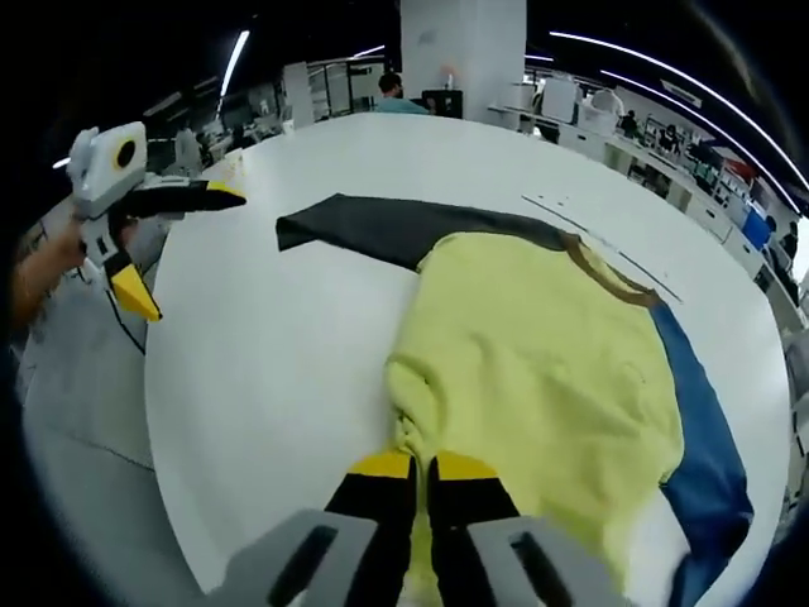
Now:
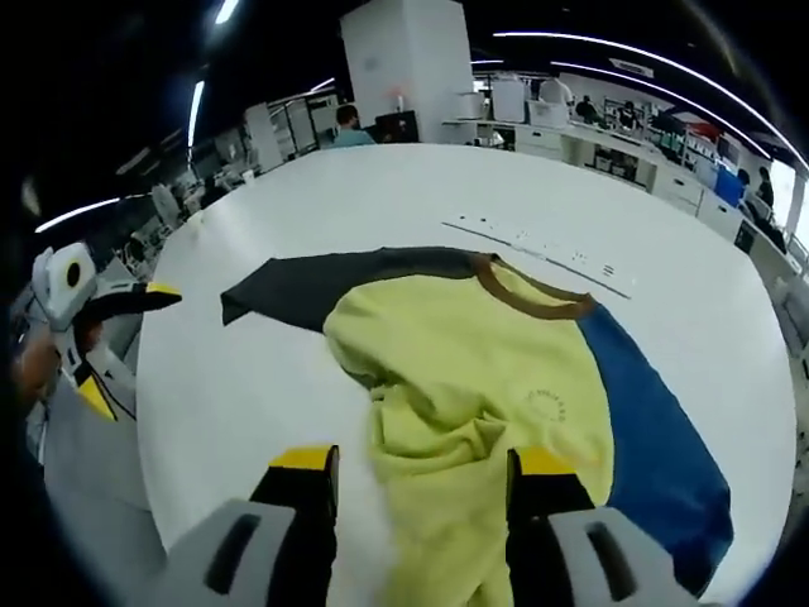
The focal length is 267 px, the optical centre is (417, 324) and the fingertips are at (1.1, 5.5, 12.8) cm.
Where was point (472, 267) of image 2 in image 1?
[562, 242]
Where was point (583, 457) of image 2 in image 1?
[662, 423]
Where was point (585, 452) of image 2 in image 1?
[663, 419]
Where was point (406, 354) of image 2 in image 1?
[503, 307]
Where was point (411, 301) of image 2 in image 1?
[507, 258]
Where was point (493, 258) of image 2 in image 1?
[579, 239]
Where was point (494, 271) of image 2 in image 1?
[582, 250]
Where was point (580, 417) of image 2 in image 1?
[656, 390]
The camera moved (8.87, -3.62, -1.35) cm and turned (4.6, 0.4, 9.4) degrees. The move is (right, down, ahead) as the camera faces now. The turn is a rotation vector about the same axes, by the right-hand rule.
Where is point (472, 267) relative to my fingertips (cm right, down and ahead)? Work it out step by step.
Same point in image 1: (562, 242)
Lens distortion: too large to triangulate
Estimated depth ≈ 29.2 cm
Right of the camera ≈ 6.2 cm
Down from the camera ≈ -6.4 cm
Offset = (right, down, depth) − fingertips = (6.2, -6.4, 29.2) − (1.1, 5.5, 12.8) = (5.1, -11.9, 16.4) cm
If I closed now, would that point be between the fingertips? no
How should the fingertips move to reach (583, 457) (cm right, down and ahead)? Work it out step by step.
Same point in image 1: (662, 423)
Lens distortion: too large to triangulate
Estimated depth ≈ 14.2 cm
Right of the camera ≈ 11.5 cm
Down from the camera ≈ 9.2 cm
Offset = (right, down, depth) − fingertips = (11.5, 9.2, 14.2) − (1.1, 5.5, 12.8) = (10.4, 3.7, 1.4) cm
If I closed now, would that point be between the fingertips? no
